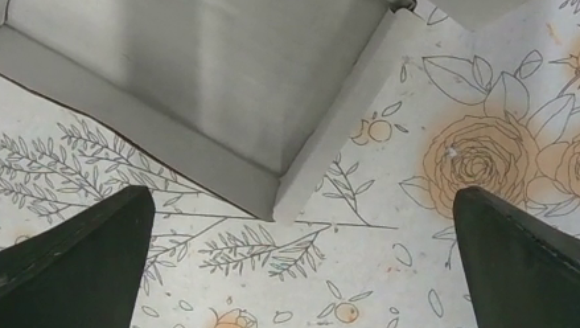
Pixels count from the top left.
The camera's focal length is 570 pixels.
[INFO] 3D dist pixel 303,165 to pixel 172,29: 6.7 cm
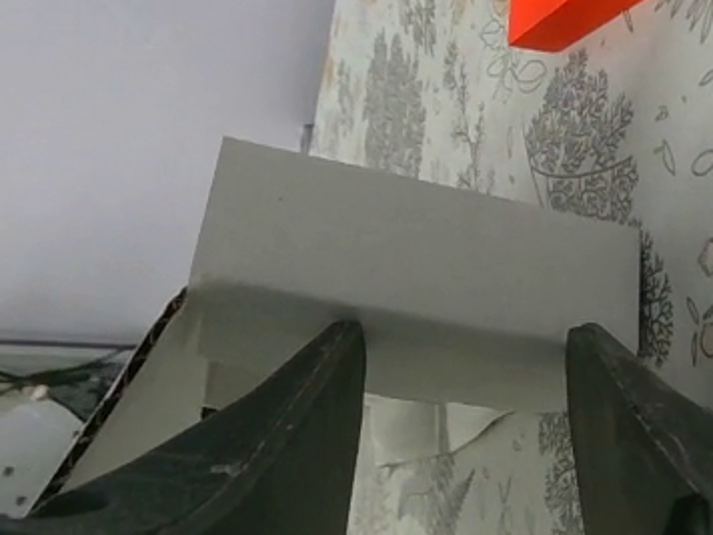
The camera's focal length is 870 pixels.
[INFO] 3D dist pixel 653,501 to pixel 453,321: 7.3 cm
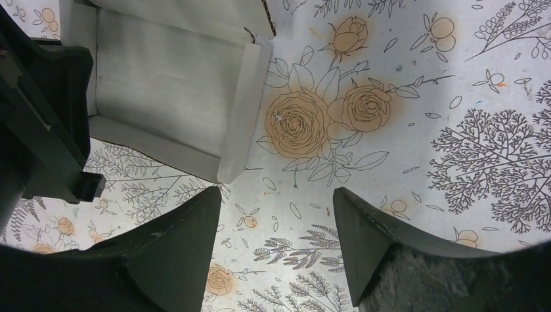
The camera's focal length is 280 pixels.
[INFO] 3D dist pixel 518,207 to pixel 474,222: 2.2 cm
